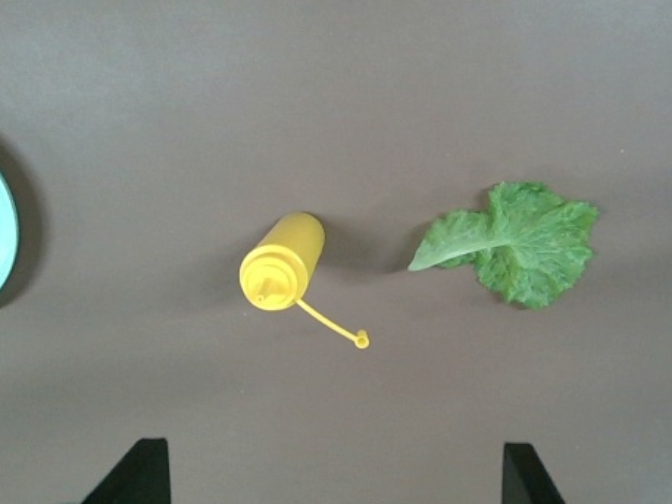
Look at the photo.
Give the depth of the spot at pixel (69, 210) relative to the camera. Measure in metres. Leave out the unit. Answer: 0.540
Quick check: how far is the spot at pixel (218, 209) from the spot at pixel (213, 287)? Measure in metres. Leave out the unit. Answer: 0.076
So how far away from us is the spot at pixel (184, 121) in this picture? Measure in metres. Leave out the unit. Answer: 0.512
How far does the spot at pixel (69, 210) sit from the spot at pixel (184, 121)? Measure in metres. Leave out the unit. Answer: 0.138
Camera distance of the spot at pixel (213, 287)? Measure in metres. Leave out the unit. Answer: 0.551
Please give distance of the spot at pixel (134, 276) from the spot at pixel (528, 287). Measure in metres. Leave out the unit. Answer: 0.370
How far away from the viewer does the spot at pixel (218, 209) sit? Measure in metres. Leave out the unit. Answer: 0.531
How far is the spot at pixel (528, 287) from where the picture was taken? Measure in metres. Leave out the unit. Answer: 0.513
